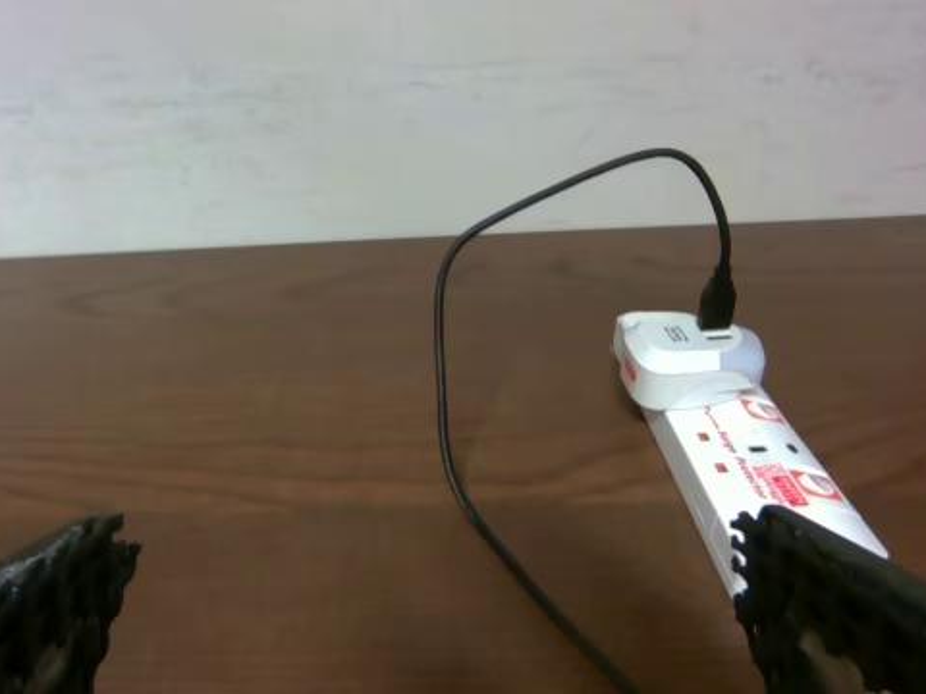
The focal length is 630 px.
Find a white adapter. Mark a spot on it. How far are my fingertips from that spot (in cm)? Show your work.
Where the fingertips would meet: pixel (417, 573), depth ≈ 9.5 cm
White adapter: pixel (687, 365), depth ≈ 32.7 cm
Forward = object depth - fingertip depth = 32.7 - 9.5 = 23.2 cm
Right of the fingertips ≈ 14.1 cm
Down from the fingertips ≈ -2.3 cm
Total distance = √(forward² + right² + down²) = √(23.2² + 14.1² + (-2.3)²) = 27.2 cm
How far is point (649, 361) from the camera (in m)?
0.330
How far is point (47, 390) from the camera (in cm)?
43.5
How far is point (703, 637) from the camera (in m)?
0.252
